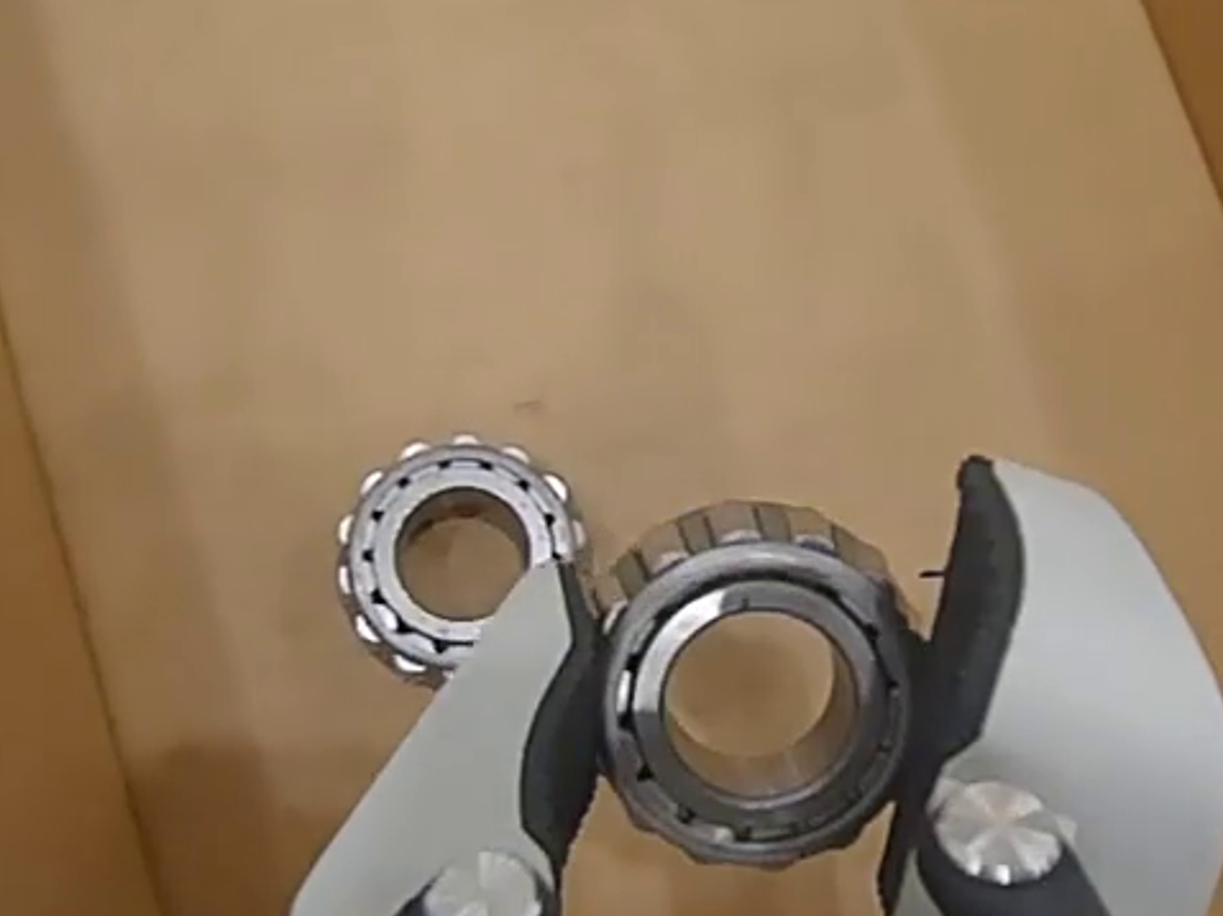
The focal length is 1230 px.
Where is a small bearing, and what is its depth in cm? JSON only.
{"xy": [791, 802], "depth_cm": 12.3}
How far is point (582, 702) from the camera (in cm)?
11.4
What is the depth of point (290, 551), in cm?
18.6
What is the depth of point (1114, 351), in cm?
20.0
